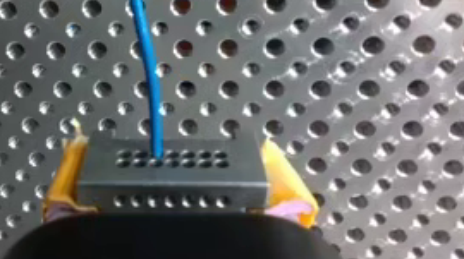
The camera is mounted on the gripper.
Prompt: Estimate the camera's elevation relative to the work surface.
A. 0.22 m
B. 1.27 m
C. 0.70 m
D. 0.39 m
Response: A

